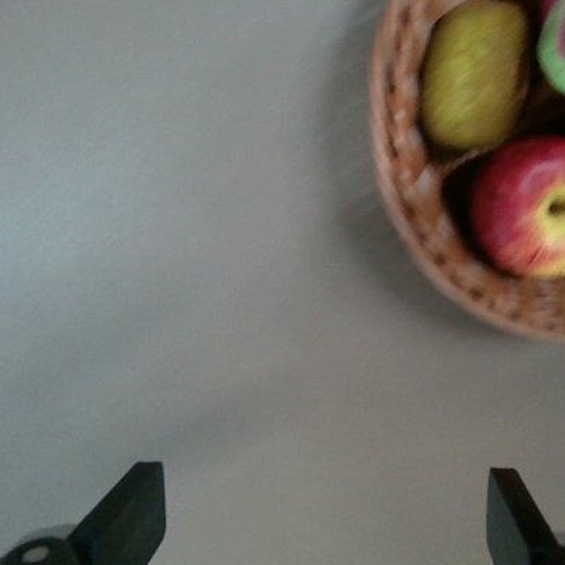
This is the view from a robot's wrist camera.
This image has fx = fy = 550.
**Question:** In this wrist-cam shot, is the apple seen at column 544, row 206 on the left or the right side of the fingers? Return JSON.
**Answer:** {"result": "right"}

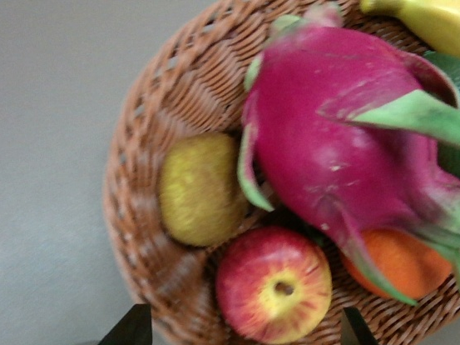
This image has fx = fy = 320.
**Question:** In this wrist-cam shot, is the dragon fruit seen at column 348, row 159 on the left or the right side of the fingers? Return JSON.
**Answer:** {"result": "right"}

